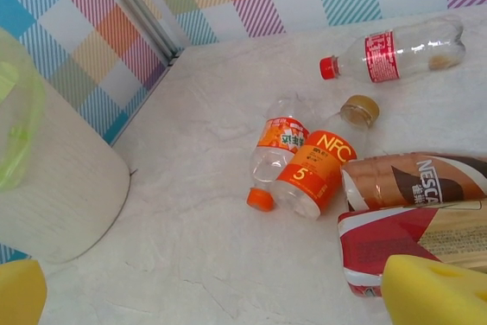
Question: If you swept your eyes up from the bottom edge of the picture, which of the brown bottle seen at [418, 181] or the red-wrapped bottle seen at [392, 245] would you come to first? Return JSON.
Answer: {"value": "the red-wrapped bottle"}

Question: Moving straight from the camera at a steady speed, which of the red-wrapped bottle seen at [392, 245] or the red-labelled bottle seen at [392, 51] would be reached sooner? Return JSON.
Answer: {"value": "the red-wrapped bottle"}

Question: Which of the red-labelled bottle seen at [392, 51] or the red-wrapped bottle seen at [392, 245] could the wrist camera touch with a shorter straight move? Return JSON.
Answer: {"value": "the red-wrapped bottle"}

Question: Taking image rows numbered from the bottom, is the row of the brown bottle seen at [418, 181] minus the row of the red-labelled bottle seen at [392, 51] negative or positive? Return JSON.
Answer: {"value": "negative"}

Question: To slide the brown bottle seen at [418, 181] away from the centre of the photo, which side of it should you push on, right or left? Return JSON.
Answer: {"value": "left"}

